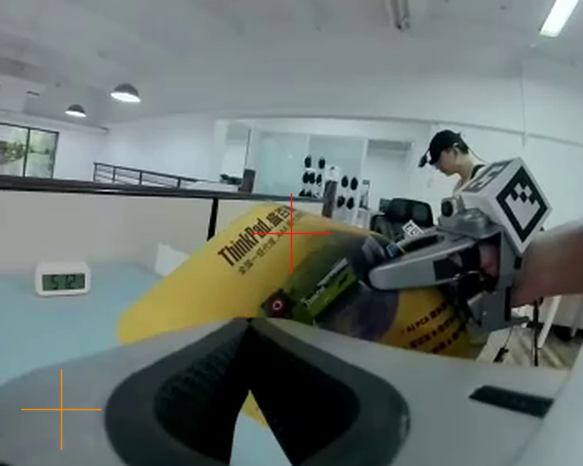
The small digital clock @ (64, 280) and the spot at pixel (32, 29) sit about 5.5 m from each other.
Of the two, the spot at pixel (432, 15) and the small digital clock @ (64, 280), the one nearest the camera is the small digital clock @ (64, 280).
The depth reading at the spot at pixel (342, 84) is 3.1 m.
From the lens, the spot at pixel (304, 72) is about 3.2 m away.
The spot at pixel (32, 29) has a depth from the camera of 2.0 m.
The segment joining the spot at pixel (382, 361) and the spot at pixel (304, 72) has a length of 3.9 m.
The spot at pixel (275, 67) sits 3.4 m from the camera.
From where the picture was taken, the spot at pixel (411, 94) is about 2.8 m away.
